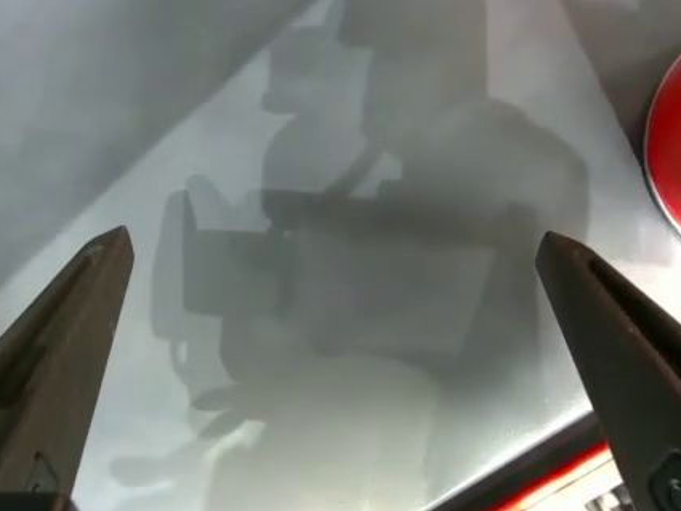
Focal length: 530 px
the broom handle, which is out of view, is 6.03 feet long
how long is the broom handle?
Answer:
the broom handle is 6.03 feet long.
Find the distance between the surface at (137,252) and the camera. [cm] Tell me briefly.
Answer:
It's about 17.1 cm away.
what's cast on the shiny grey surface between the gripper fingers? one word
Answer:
shadows
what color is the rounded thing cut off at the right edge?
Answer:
red with a pale rim
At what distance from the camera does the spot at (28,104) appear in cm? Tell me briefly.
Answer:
18.4 cm or so.
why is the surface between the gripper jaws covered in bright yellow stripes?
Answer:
it's not striped, it's plain grey
